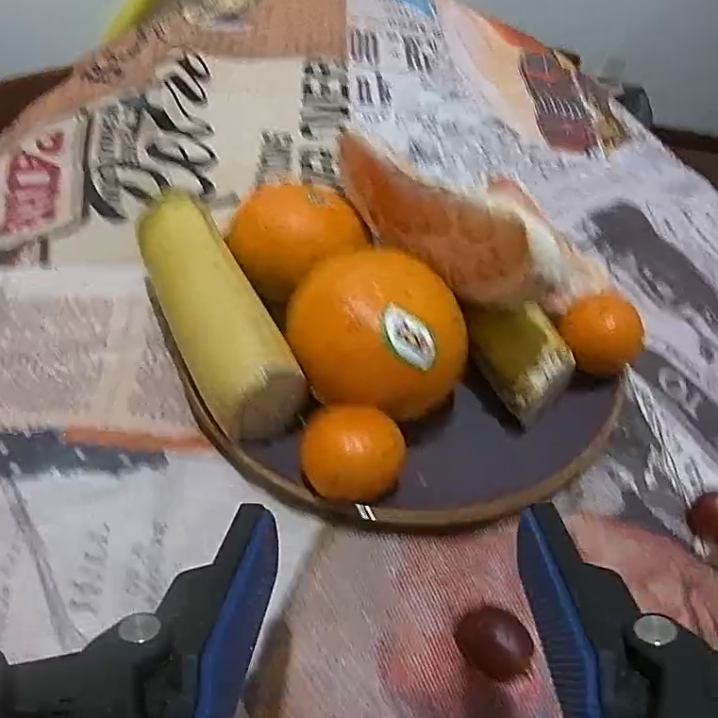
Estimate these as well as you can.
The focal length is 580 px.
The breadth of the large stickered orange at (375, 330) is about 2.3 inches.
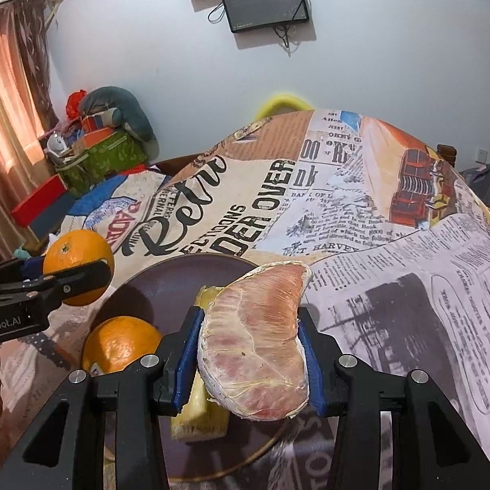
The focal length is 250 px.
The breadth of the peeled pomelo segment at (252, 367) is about 1.6 inches.
